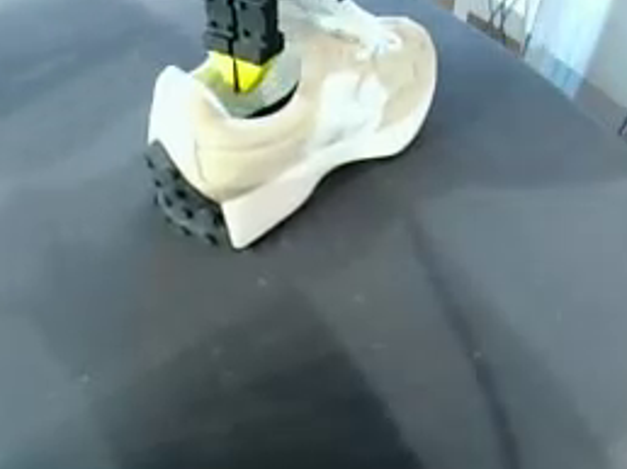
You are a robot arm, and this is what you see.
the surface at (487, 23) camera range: 128.0 centimetres
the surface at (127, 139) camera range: 42.1 centimetres
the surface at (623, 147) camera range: 47.0 centimetres
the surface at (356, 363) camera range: 30.4 centimetres
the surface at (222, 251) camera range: 34.9 centimetres
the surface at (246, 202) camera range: 33.8 centimetres
